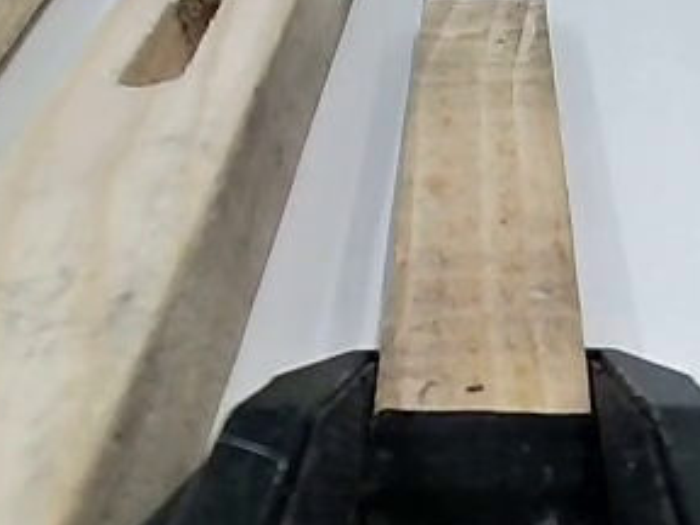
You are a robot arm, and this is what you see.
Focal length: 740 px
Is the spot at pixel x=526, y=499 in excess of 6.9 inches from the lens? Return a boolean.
false
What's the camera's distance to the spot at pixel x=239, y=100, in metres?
0.132 metres
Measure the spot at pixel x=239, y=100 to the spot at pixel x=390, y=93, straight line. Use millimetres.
50 millimetres
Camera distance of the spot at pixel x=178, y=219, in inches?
4.3 inches
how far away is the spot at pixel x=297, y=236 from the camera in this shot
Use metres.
0.142 metres
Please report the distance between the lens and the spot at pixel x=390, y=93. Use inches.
6.8 inches
